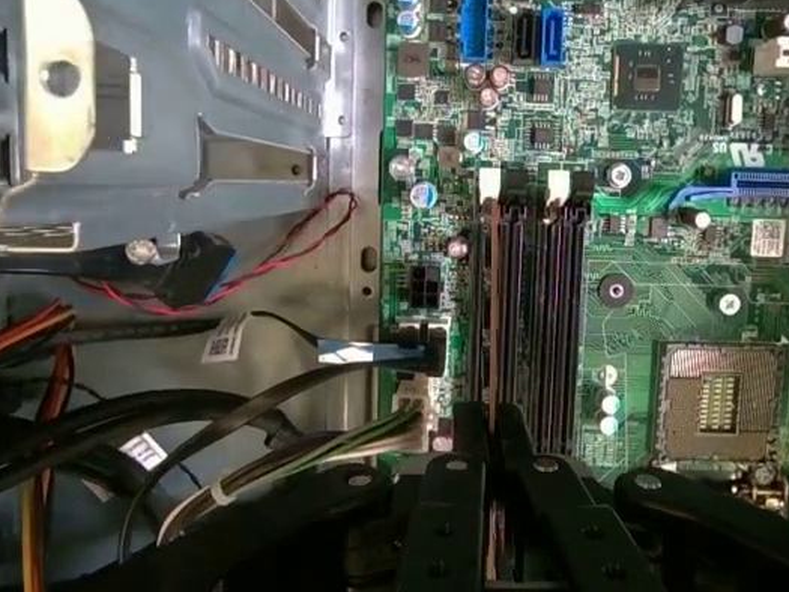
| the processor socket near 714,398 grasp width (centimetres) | 4 |
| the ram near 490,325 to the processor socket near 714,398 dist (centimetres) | 8 |
